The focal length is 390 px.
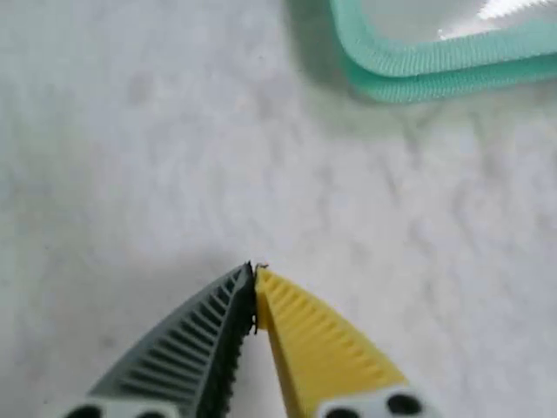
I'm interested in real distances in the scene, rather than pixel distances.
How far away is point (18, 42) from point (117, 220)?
3.91 inches

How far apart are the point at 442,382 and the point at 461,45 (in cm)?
13.5

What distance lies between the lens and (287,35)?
0.178 metres

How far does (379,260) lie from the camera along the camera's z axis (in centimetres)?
16.3

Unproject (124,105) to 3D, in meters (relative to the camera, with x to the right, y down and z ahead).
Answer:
(-0.069, -0.046, 0.179)

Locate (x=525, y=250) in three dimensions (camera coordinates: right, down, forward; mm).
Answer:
(100, 17, 160)

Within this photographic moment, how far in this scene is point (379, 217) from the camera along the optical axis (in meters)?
0.165

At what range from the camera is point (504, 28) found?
0.165m

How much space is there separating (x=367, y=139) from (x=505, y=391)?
0.377ft

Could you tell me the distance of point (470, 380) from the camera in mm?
156

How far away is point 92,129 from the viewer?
17.8 cm

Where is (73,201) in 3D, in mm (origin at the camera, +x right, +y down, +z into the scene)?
(-90, -3, 174)

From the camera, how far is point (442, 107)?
16.9cm

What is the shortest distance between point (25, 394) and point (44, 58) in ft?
0.489

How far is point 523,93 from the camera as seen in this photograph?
16.8 cm

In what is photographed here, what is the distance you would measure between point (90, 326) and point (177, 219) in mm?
57

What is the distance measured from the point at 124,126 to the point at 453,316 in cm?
16.2

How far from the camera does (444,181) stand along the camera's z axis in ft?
0.543
